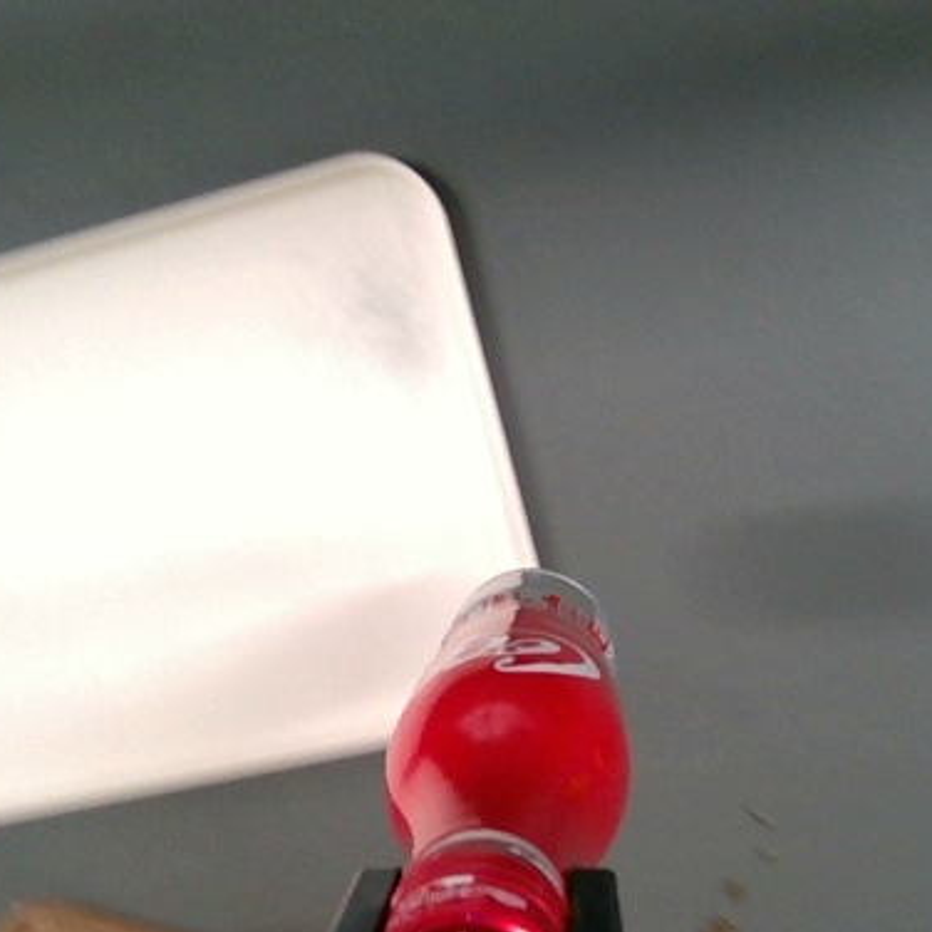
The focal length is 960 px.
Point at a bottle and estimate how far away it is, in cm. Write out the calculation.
Pixel: (506, 744)
Opposite edges: (392, 818), (618, 827)
Size in pixels = √((618 − 392)² + (827 − 818)²) = 226 px
Actual size ≈ 4.4 cm
Depth = focal length × actual size ÷ size in pixels = 960 × 4.4 ÷ 226 = 18.7 cm
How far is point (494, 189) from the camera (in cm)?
41.1
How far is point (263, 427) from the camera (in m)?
0.447
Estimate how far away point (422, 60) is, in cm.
39.6
